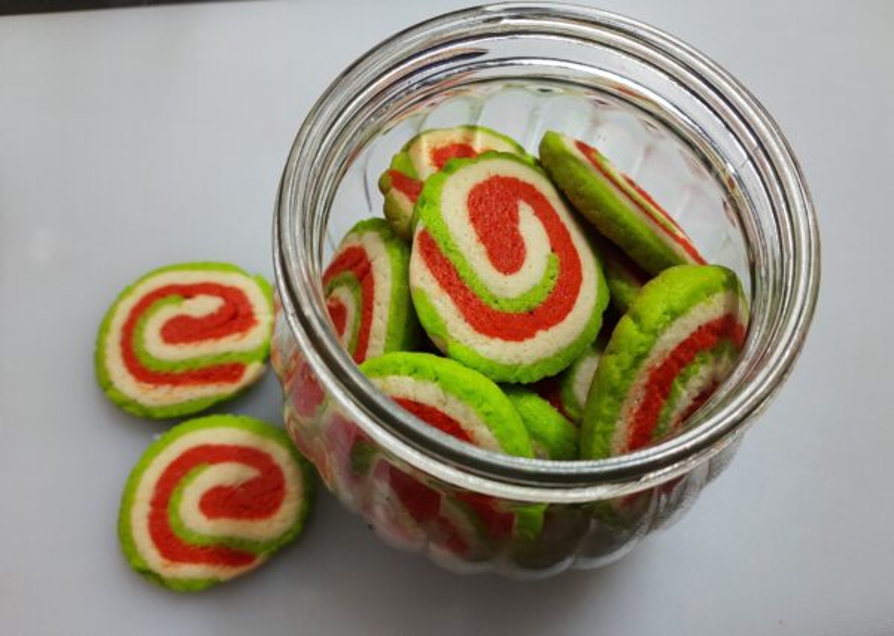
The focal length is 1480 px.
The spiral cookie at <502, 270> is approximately 3.8cm in width.
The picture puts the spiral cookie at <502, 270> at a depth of 31.0cm.
